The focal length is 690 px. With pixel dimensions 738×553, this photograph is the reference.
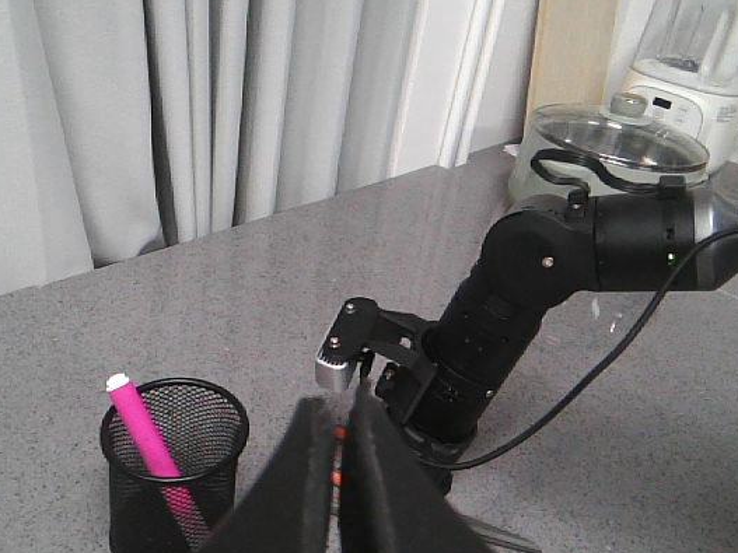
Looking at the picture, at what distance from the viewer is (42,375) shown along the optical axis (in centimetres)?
57.0

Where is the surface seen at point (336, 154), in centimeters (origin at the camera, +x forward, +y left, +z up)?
(93.9, 4.4, 16.7)

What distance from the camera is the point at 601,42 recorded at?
1.26 meters

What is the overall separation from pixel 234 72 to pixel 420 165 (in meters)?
0.41

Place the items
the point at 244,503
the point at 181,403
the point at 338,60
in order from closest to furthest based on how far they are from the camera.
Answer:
1. the point at 244,503
2. the point at 181,403
3. the point at 338,60

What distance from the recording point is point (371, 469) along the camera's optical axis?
0.09 meters

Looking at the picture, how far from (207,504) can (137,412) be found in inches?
2.75

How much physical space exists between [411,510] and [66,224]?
25.92 inches

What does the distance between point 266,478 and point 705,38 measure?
1331 millimetres

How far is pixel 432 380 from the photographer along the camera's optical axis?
44.6 centimetres

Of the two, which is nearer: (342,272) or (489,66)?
(342,272)

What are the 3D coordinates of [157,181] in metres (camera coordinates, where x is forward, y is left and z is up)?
(0.781, 0.243, 0.109)

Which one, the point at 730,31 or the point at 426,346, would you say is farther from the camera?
the point at 730,31

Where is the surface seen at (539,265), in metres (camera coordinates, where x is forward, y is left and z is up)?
(0.388, -0.095, 0.006)

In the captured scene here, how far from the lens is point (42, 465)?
1.627 ft

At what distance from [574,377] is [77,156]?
0.54 m

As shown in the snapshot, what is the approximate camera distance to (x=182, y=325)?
2.166 ft

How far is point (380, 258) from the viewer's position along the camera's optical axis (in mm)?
835

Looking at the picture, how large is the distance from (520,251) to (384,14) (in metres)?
0.60

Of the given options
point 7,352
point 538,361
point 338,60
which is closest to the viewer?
point 7,352

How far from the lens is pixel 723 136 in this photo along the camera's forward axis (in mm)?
1210

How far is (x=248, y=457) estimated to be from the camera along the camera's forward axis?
0.54 m

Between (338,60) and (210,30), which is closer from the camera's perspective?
(210,30)
